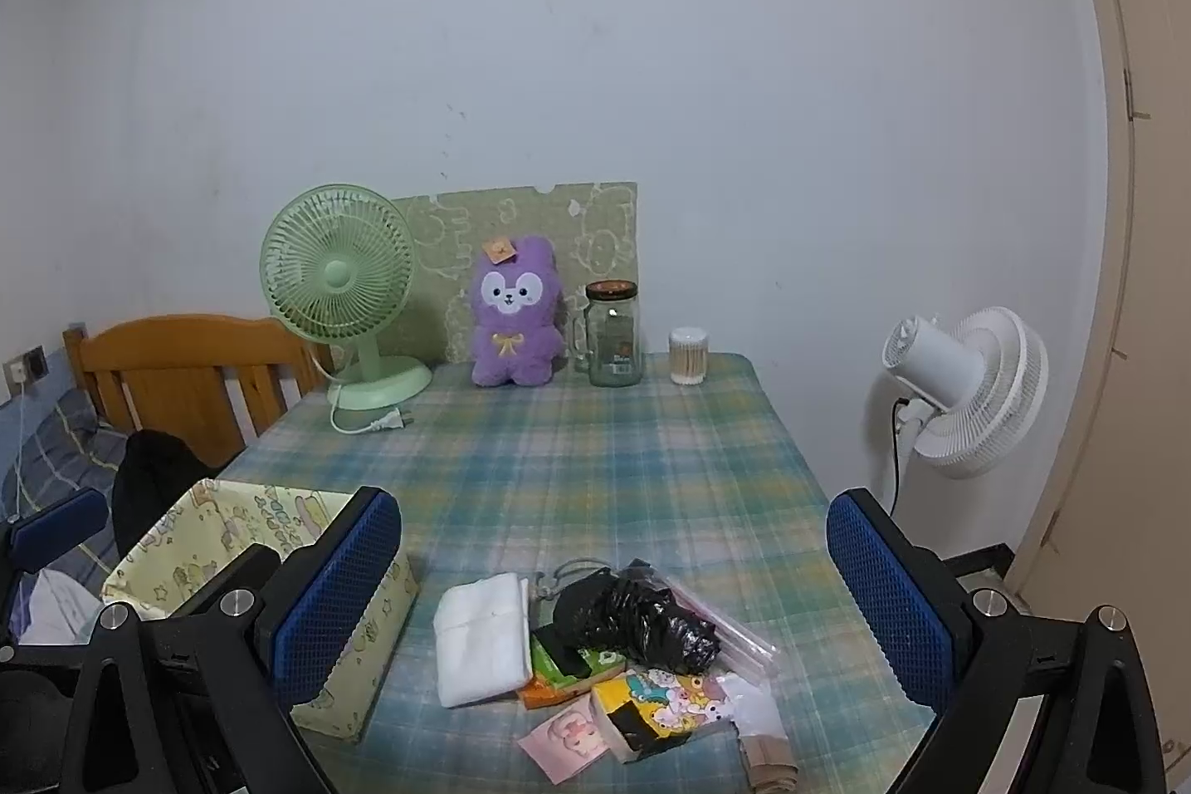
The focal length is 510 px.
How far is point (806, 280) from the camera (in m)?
0.81
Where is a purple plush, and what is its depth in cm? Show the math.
Location: (514, 296)
Edge pixels: (473, 313), (555, 309)
Span in the image = sqrt((555 - 473)^2 + (313 - 309)^2) = 82 px
True span: about 12.3 cm
Distance from the camera = focal length * true span / span in the image = 510 * 12.3 / 82 = 76.5 cm
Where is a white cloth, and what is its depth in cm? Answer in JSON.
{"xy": [482, 630], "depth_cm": 28.5}
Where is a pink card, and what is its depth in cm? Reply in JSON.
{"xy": [565, 742], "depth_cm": 23.3}
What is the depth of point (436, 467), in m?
0.54
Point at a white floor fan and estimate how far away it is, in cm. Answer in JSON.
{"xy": [975, 379], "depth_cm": 63.9}
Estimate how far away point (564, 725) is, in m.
0.24
